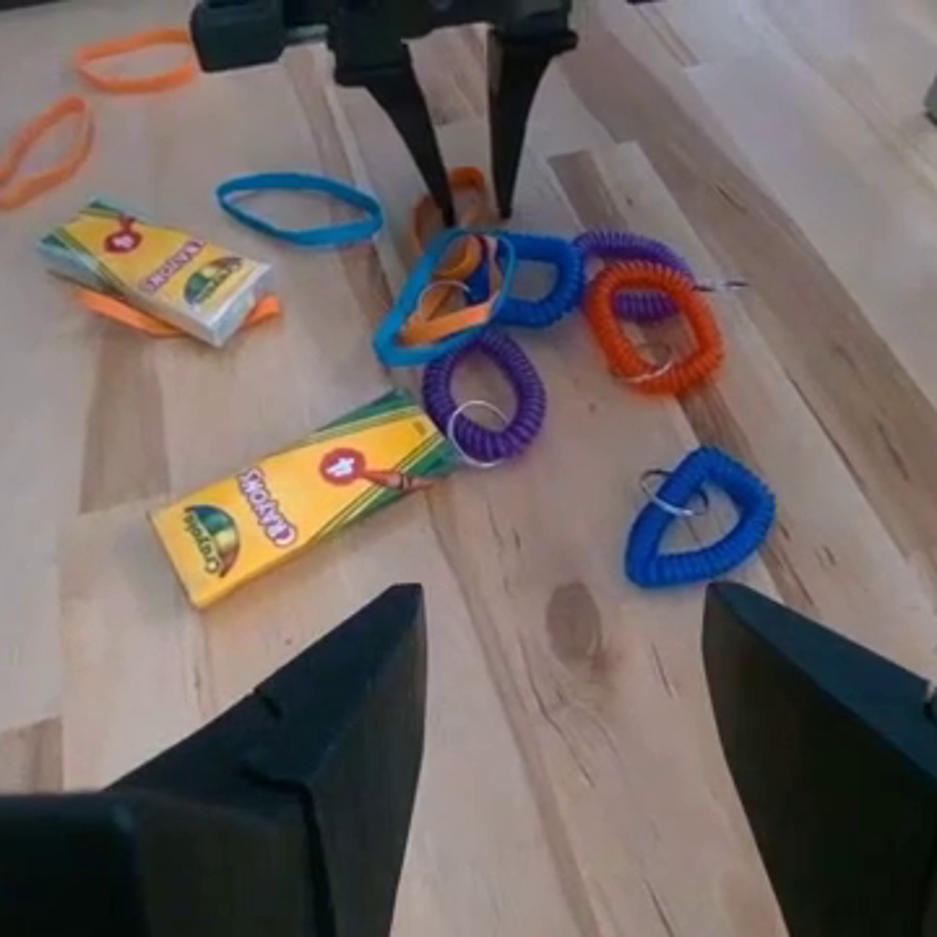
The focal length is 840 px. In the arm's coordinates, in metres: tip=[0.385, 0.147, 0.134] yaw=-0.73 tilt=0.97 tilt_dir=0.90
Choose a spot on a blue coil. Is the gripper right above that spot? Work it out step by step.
Blue coil: pixel (654, 571)
Going straight down, the gripper lands at: (587, 838)
Offset right in the image ≈ 0.025 m
Offset up in the image ≈ 0.076 m
Image right, in the arm's axes = (cos(yaw), sin(yaw)) = (cos(-0.73), sin(-0.73)) = (0.745, -0.667)
Image up, in the arm's axes = (-sin(yaw), cos(yaw)) = (0.667, 0.745)
Move = offset right * image right + offset up * image up = 0.025 * (0.745, -0.667) + 0.076 * (0.667, 0.745) = (0.069, 0.040) m
Target = tip + move = (0.385, 0.147) + (0.069, 0.040) = (0.454, 0.187) m
Length of the move = sqrt(0.069^2 + 0.040^2) = 0.080 m
Lined up (within 0.02 m)? 0.080 >= 0.02, so no
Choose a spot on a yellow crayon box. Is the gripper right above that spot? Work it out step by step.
Yellow crayon box: pixel (238, 529)
Going straight down, the gripper lands at: (587, 838)
Offset right in the image ≈ -0.106 m
Offset up in the image ≈ 0.089 m
Image right, in the arm's axes = (cos(yaw), sin(yaw)) = (cos(-0.73), sin(-0.73)) = (0.745, -0.667)
Image up, in the arm's axes = (-sin(yaw), cos(yaw)) = (0.667, 0.745)
Move = offset right * image right + offset up * image up = -0.106 * (0.745, -0.667) + 0.089 * (0.667, 0.745) = (-0.020, 0.137) m
Target = tip + move = (0.385, 0.147) + (-0.020, 0.137) = (0.365, 0.284) m
Length of the move = sqrt((-0.020)^2 + 0.137^2) = 0.138 m
Lined up (within 0.02 m)? 0.138 >= 0.02, so no
